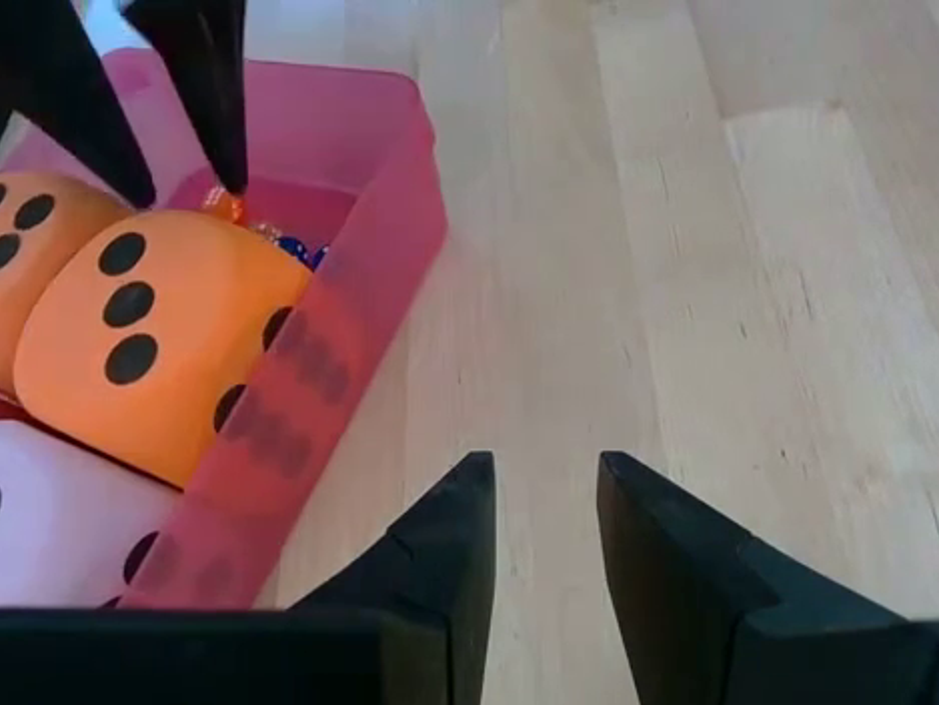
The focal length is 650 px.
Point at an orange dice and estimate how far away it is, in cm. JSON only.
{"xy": [163, 309], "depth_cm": 19.4}
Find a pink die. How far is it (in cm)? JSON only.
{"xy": [17, 521], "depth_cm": 17.3}
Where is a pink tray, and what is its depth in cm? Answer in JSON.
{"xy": [345, 183], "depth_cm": 30.9}
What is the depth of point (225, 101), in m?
0.233
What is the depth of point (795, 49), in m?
0.293
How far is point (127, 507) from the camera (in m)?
0.180
